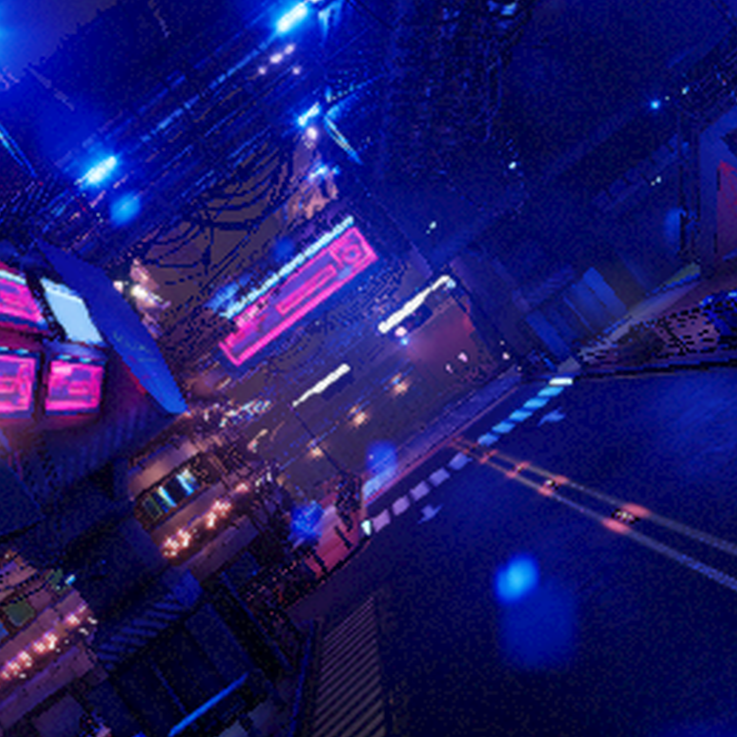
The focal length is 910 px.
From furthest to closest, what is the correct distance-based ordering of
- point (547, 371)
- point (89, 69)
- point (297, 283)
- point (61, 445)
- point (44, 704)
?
1. point (297, 283)
2. point (547, 371)
3. point (44, 704)
4. point (89, 69)
5. point (61, 445)

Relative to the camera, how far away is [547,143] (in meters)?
44.7

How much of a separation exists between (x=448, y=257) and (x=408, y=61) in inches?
663

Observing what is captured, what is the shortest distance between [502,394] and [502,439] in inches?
602

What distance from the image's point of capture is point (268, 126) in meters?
33.0

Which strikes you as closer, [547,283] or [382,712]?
[382,712]

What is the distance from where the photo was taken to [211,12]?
32255 mm

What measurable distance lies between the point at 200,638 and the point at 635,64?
35.0 m

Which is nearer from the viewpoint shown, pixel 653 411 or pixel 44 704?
pixel 653 411

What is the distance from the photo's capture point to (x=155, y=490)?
40102 millimetres

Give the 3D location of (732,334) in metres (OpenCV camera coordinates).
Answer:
(9.10, -0.88, 23.96)

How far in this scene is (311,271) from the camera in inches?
2507

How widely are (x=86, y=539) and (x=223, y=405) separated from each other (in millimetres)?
29812

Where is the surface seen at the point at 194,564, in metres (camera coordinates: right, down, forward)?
(-7.79, 8.63, 39.59)

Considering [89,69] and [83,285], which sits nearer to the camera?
[83,285]

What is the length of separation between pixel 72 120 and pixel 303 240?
31.6 meters

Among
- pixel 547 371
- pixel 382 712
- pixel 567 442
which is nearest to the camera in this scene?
pixel 382 712

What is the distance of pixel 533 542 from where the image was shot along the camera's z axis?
20279 millimetres

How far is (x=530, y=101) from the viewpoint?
45090mm

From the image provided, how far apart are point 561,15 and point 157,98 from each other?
75.2ft

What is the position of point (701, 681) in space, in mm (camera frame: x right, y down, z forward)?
(3672, 3502, 10569)

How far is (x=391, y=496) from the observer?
44.2m

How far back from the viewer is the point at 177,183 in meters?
32.7
